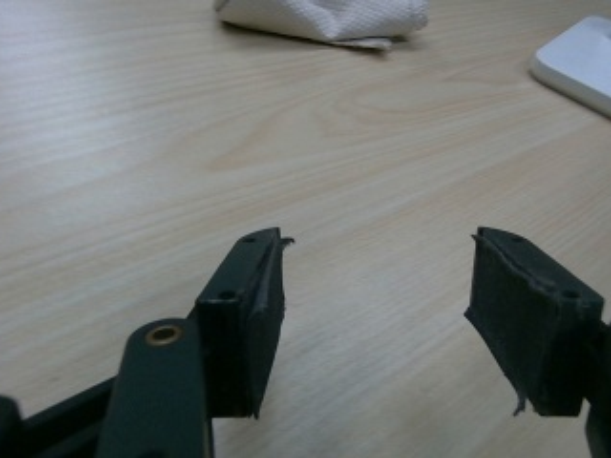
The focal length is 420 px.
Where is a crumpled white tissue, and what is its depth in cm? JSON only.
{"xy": [321, 20], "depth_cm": 24.6}
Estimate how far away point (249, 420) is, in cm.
10.9
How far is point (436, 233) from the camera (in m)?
0.164
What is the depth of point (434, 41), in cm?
28.5
